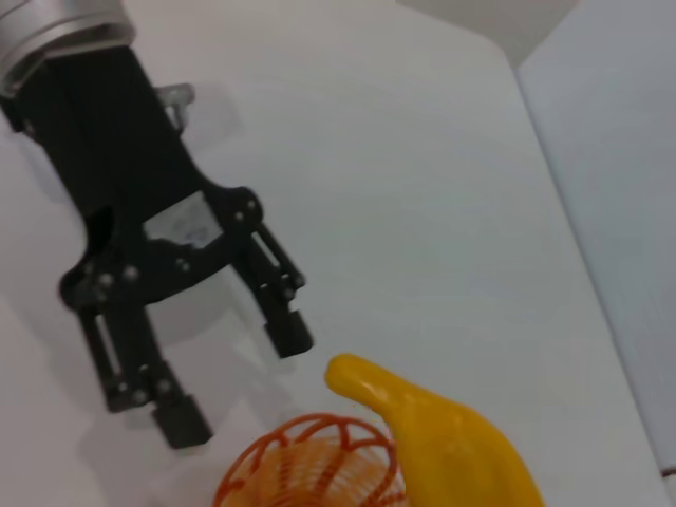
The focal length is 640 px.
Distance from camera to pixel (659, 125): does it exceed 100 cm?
No.
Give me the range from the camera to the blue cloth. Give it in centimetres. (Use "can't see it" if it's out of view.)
can't see it
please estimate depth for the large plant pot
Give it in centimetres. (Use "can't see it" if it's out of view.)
can't see it
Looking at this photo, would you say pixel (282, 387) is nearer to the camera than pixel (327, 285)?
Yes.
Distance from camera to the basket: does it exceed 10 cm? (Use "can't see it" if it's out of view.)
Yes.
